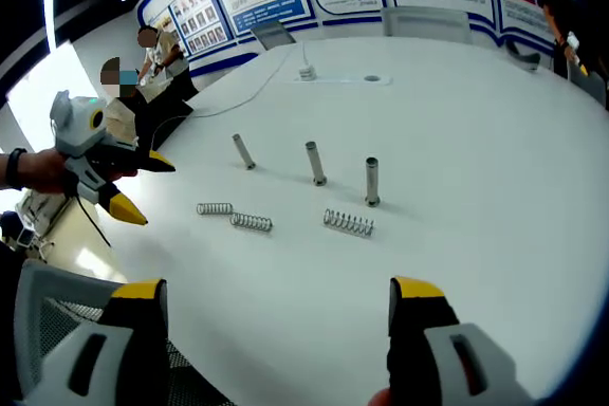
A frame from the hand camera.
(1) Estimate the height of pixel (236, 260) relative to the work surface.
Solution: 0.000 metres
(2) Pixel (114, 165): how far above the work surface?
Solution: 0.115 metres
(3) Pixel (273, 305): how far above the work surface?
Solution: 0.000 metres
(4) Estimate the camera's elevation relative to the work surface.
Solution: 0.193 metres
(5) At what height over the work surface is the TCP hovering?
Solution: 0.068 metres
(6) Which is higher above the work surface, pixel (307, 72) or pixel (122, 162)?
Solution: pixel (122, 162)
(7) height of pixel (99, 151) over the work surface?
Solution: 0.145 metres
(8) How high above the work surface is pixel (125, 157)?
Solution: 0.115 metres
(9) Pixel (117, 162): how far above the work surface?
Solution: 0.116 metres
